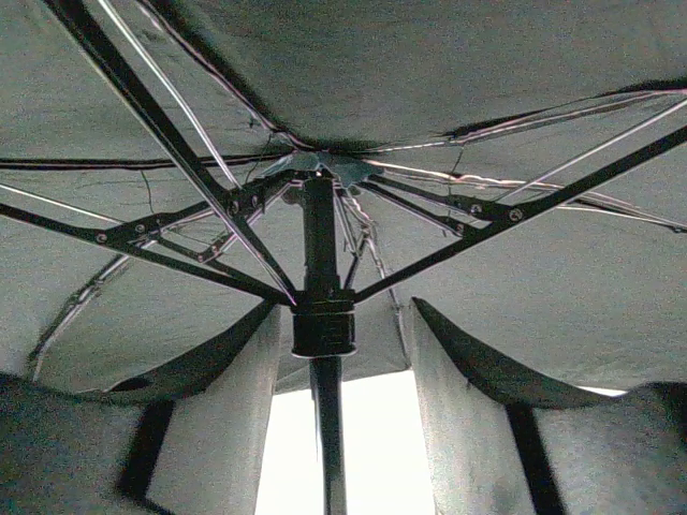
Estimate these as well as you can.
I want to know how far pixel (162, 412) is from the camera. [centimetres] Digits only.
5.9
how far apart pixel (198, 412) and pixel (462, 425)
[centimetres] Digits only.
6.5
How much distance lies between pixel (312, 278) and pixel (162, 412), point to point in centimetres? Digits only.
8.6
depth from camera for pixel (312, 278)
[centimetres] Digits only.
14.2
Is pixel (202, 493) in excess of 4 cm from the lens? True or false?
True.
What's the camera depth reading for pixel (199, 421) in centimetres? Digits only.
7.1
What's the as-the-crow-flies distance from pixel (199, 421) to pixel (202, 493) in centimetres? Digits only.
1.4
